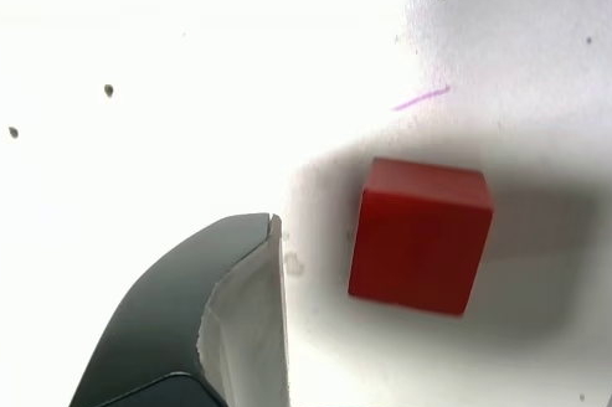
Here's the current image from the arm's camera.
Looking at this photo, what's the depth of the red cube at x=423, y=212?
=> 153 mm
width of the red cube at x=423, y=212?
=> 40 mm
